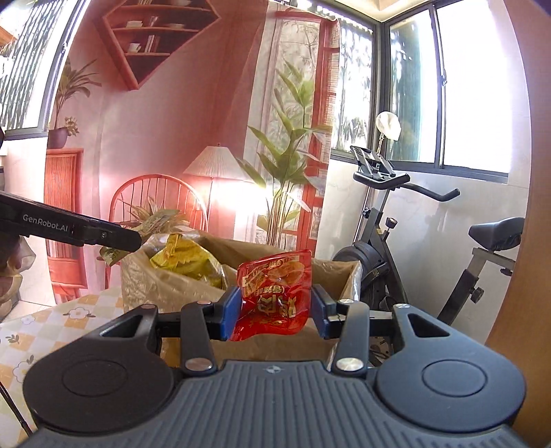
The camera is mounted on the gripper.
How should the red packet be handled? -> Hold it gently by its edges so the wrapper does not tear or crush what is inside.
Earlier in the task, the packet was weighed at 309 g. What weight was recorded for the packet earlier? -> 309 g
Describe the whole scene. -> A black gripper is in front of a tan open box, with a shiny red packet between its fingers and a yellow packet in the box. Another black arm reaches in from the left. Behind are a pink wall, a red chair, a lamp, leafy plants, tall windows and an exercise bike.
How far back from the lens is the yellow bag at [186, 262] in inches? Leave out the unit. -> 11.6
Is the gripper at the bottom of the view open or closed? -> Partly open, fingers apart
